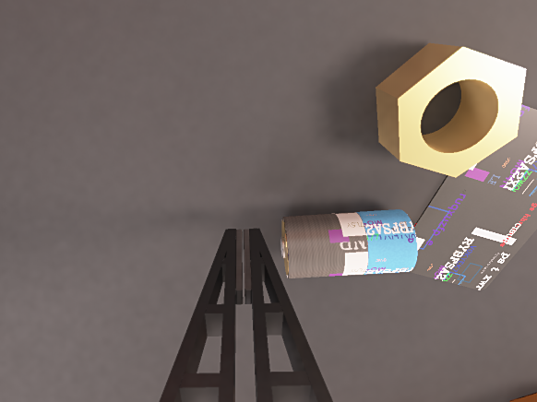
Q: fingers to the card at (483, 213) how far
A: 0.109m.
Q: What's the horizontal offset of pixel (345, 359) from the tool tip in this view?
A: Right by 0.061m.
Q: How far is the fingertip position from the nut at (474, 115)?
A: 0.096m.
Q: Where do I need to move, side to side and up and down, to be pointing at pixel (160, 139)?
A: Left by 0.033m and up by 0.035m.
